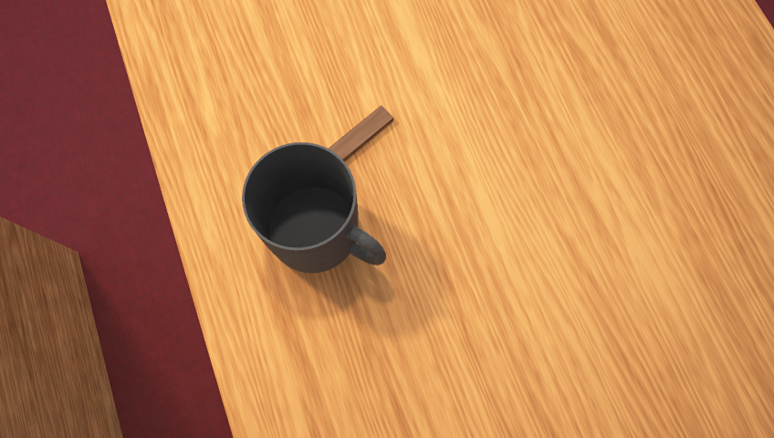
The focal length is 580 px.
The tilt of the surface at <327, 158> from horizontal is 90°.
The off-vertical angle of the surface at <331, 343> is 90°.
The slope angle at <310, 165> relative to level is 89°.
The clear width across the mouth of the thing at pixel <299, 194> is 0.077 meters.
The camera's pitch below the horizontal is 74°.
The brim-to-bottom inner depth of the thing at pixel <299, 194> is 0.089 meters.
